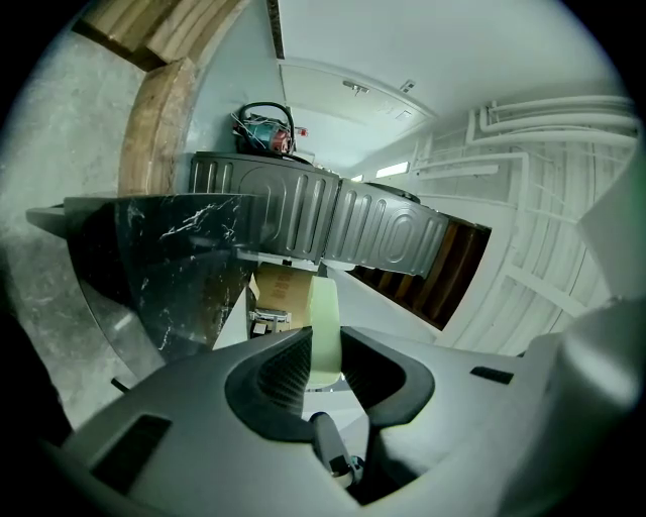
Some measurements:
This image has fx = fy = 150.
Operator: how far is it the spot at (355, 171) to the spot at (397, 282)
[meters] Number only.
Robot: 4.06
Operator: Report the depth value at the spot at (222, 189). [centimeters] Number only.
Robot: 72
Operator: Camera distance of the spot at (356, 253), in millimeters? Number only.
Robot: 958
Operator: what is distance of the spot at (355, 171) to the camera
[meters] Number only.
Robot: 4.57
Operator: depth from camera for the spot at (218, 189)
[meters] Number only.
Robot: 0.72
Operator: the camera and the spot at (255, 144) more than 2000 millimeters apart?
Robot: no
